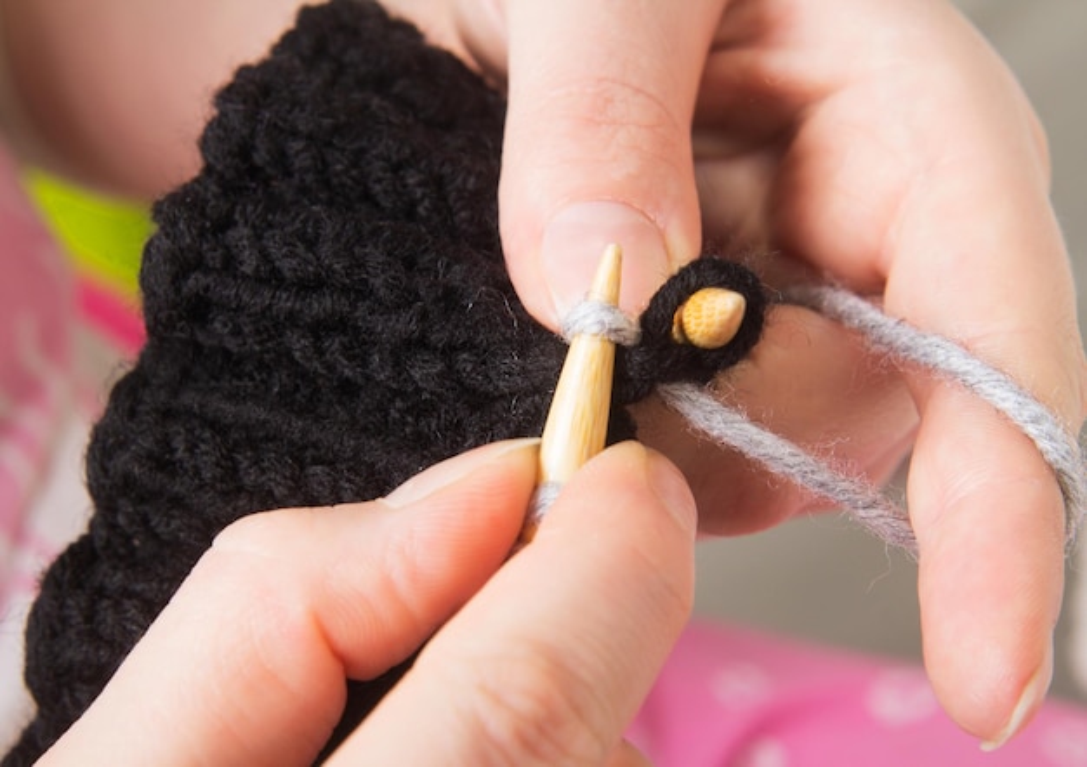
- Compute the depth of the bamboo knitting needle at (580, 391) in camera coordinates.
- 155 mm
